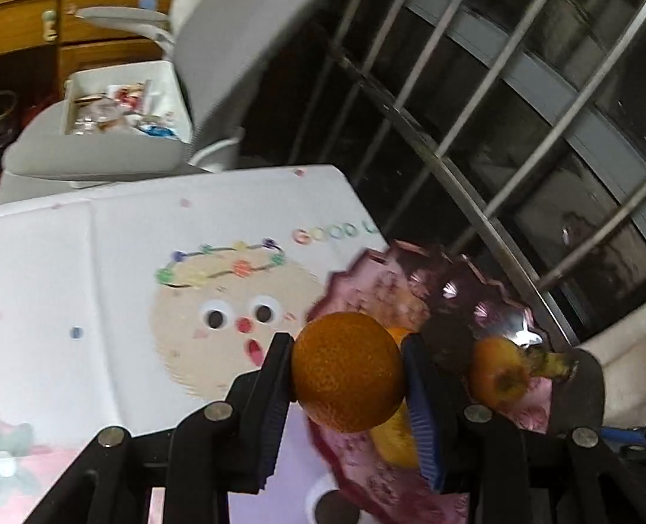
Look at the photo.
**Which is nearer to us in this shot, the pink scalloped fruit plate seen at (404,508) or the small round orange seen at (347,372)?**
the small round orange

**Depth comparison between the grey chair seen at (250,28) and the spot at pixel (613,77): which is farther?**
the grey chair seen at (250,28)

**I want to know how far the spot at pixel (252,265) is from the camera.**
36 cm

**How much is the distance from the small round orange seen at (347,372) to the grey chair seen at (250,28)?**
49 cm

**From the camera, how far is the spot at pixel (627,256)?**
31 cm

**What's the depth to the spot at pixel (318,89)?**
72 cm

